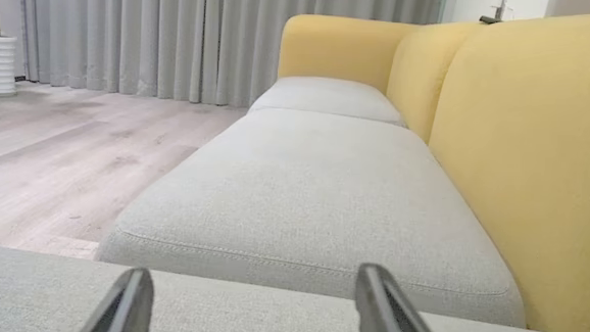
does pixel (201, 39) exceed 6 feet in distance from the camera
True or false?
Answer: True
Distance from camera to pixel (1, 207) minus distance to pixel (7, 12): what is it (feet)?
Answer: -6.7 feet
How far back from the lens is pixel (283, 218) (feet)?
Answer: 2.2 feet
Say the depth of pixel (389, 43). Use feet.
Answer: 9.0 feet
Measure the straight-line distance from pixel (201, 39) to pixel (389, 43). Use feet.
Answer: 4.9 feet
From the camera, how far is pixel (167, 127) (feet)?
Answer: 9.2 feet
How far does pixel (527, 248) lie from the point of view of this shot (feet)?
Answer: 2.5 feet
